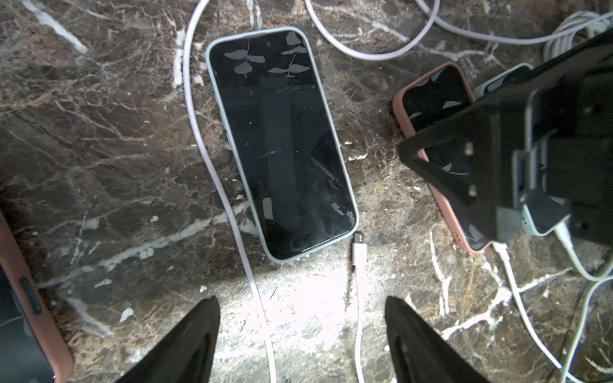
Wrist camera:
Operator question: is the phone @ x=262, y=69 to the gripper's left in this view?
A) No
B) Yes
B) Yes
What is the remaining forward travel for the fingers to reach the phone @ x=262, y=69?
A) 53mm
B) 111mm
B) 111mm
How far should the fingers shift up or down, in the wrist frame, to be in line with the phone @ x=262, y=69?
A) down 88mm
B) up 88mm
B) up 88mm
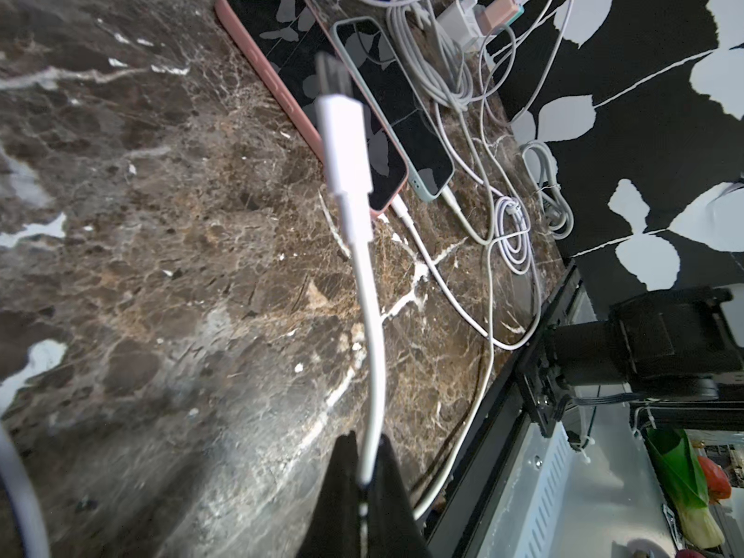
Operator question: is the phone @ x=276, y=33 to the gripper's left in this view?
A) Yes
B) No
A) Yes
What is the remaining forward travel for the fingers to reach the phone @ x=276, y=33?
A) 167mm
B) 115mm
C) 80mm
A) 167mm
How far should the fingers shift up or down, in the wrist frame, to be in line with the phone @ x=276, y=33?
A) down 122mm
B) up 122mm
B) up 122mm
